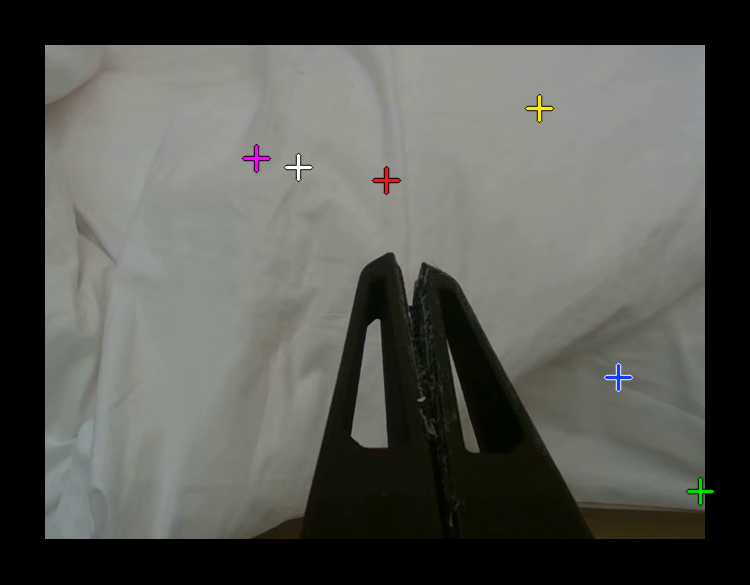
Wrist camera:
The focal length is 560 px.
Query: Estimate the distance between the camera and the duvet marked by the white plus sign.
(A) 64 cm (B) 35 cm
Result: B
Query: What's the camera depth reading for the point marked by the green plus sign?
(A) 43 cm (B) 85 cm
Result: A
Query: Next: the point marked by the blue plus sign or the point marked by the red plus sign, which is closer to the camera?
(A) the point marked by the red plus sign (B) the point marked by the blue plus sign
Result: A
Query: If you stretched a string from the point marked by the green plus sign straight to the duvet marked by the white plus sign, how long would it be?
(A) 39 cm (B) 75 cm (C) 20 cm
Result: A
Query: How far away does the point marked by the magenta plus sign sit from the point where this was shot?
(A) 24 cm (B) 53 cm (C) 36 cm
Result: C
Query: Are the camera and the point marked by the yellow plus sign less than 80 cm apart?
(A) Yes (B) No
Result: A
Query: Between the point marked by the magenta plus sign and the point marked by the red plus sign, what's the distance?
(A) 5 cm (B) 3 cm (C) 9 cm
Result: C
